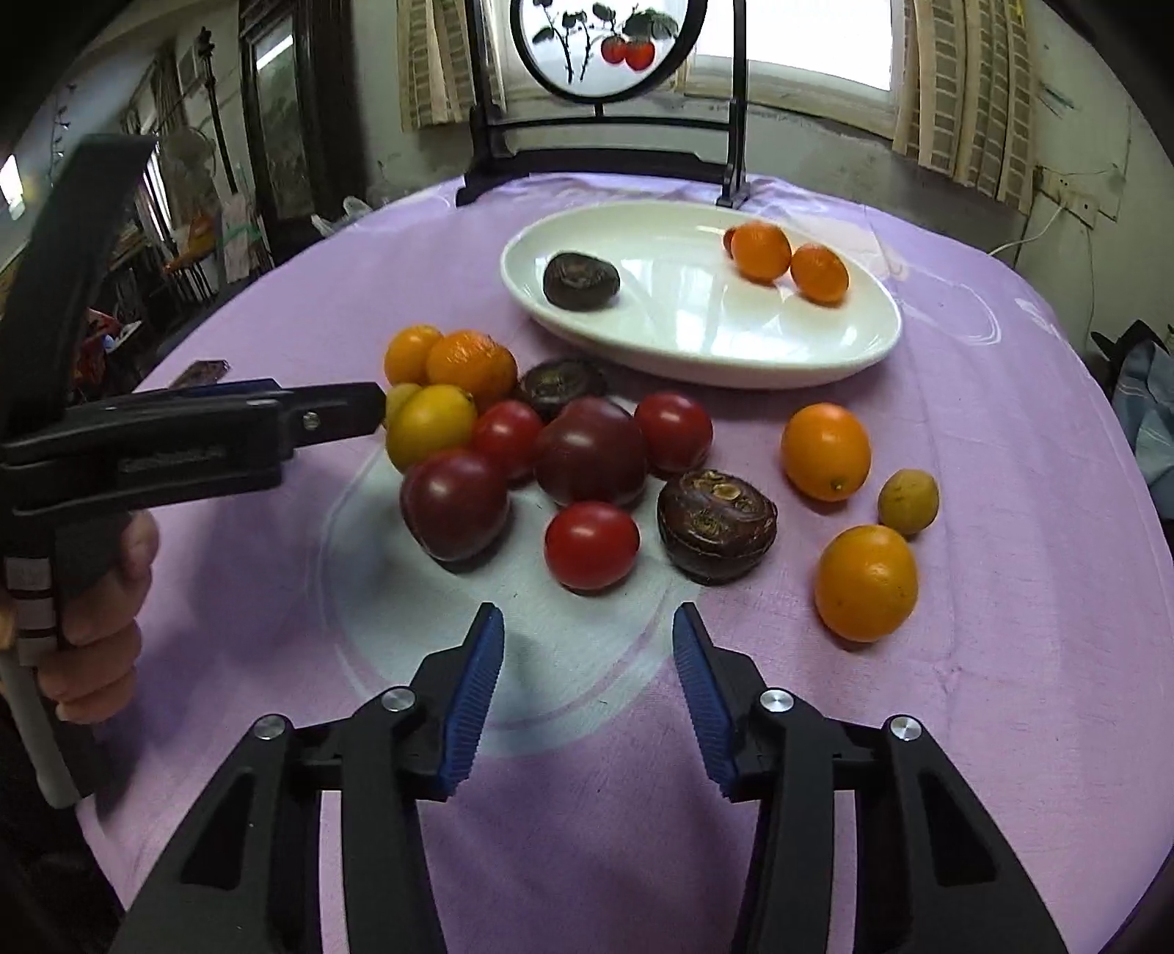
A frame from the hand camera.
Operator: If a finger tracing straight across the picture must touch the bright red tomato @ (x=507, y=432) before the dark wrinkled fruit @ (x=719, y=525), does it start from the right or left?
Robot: Left.
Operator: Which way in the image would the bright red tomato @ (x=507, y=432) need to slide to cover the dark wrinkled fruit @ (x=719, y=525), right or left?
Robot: Right.
